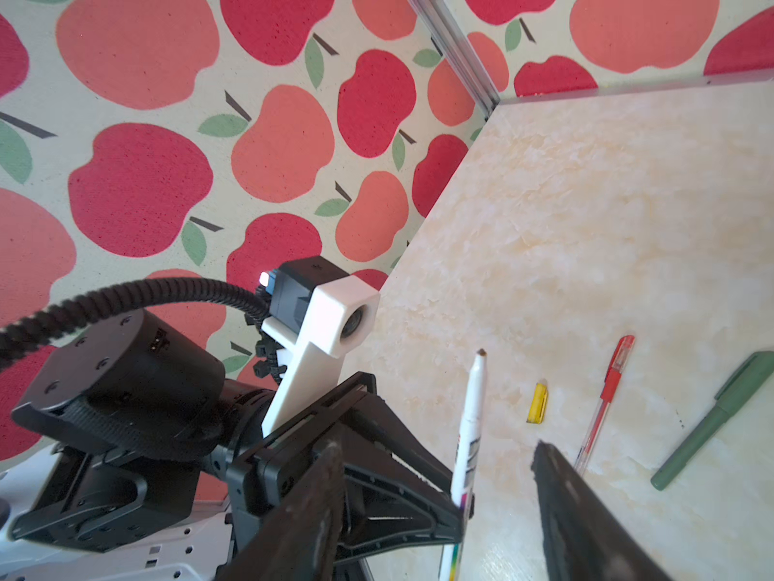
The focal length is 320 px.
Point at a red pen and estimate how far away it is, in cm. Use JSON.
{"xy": [618, 359], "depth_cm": 33.2}
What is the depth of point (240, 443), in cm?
17.3
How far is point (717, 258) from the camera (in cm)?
31.9
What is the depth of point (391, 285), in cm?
64.9
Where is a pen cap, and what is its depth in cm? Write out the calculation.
Position in the image: (764, 361)
Endpoints: (721, 408), (772, 351)
Span in pixels = √((772 - 721)² + (408 - 351)²) = 76 px
True span ≈ 5.8 cm
Distance from the camera = focal length · true span / span in pixels = 320 · 5.8 / 76 = 24.4 cm
